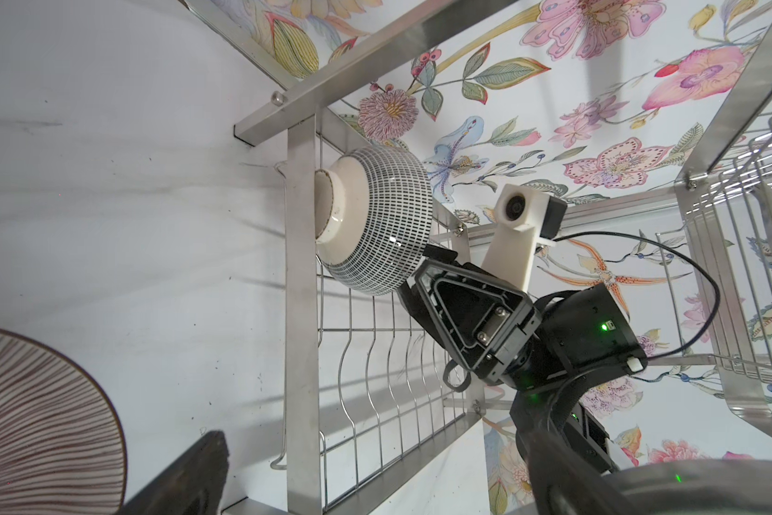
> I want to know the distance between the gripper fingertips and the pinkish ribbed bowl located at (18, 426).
Estimated at 141 mm.
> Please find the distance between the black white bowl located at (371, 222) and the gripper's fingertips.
Around 139 mm, I'd say.
